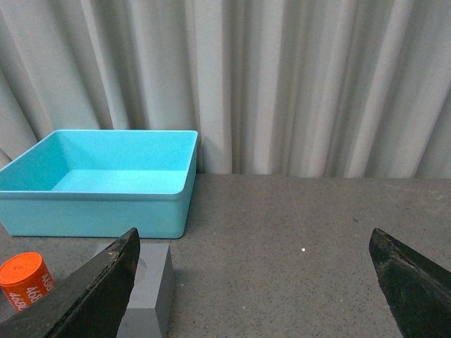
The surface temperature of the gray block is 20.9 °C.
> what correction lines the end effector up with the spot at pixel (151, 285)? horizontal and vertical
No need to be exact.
left by 88 mm, down by 185 mm
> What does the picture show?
A turquoise open bin, a gray block and an orange container with white lettering sit on a speckled gray surface in front of a pale curtain, with dark gripper fingers at the edges.
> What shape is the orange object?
A cylinder
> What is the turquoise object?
An open box or bin
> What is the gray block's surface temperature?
The gray block's surface temperature is 20.9 °C.
